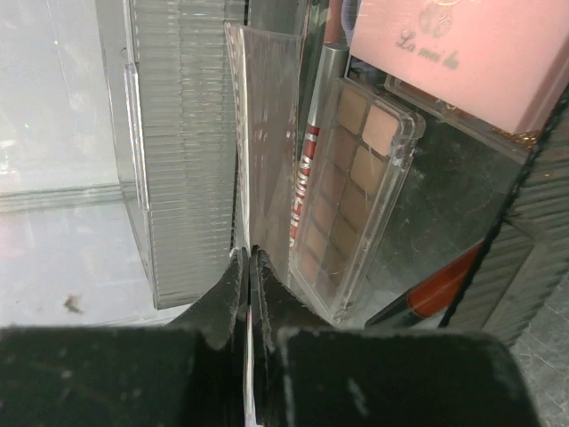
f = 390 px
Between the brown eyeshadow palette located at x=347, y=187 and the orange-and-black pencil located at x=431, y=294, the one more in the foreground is the orange-and-black pencil.
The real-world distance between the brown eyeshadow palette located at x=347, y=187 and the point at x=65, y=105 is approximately twenty-seven centimetres.
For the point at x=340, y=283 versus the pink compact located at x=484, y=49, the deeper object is the point at x=340, y=283.
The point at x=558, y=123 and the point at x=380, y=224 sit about twelve centimetres from each other.
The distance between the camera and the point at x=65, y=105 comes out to thirty-two centimetres.
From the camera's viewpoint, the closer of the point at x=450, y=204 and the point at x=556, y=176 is the point at x=556, y=176.
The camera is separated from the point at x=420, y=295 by sixteen centimetres.
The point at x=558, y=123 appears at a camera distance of seven centimetres.
